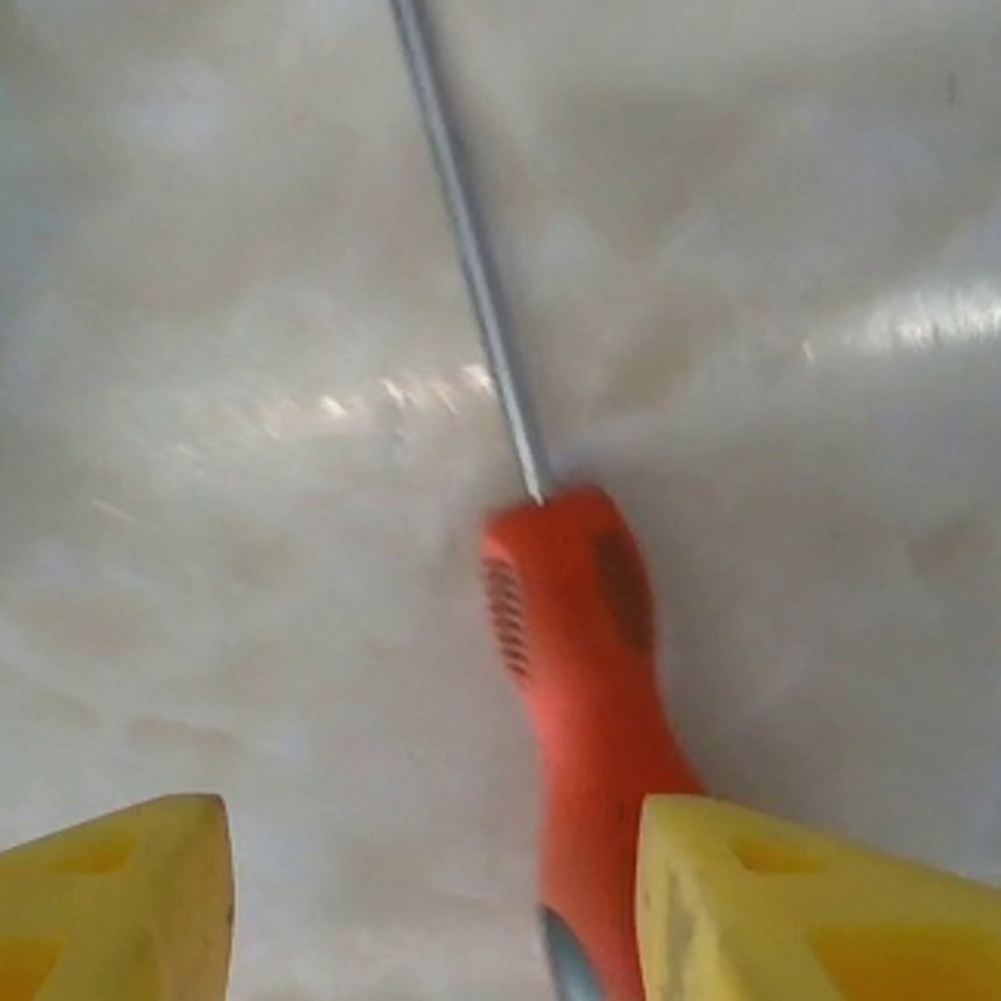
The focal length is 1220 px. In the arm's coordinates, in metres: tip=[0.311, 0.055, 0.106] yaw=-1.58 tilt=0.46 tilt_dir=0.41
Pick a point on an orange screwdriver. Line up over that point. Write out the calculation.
Orange screwdriver: pixel (588, 662)
Going straight down, the gripper lands at: (537, 640)
Gap right in the picture ≈ 0.006 m
Gap up in the picture ≈ -0.003 m
Picture right, in the arm's axes = (cos(yaw), sin(yaw)) = (cos(-1.58), sin(-1.58)) = (-0.009, -1.000)
Picture up, in the arm's axes = (-sin(yaw), cos(yaw)) = (1.000, -0.009)
Move = gap right * picture right + gap up * picture up = 0.006 * (-0.009, -1.000) + (-0.003) * (1.000, -0.009) = (-0.003, -0.006) m
New position = tip + move = (0.311, 0.055) + (-0.003, -0.006) = (0.308, 0.049) m
Length of the move = sqrt((-0.003)^2 + (-0.006)^2) = 0.007 m
Lined up already (within 0.02 m)? 0.007 < 0.02, so yes
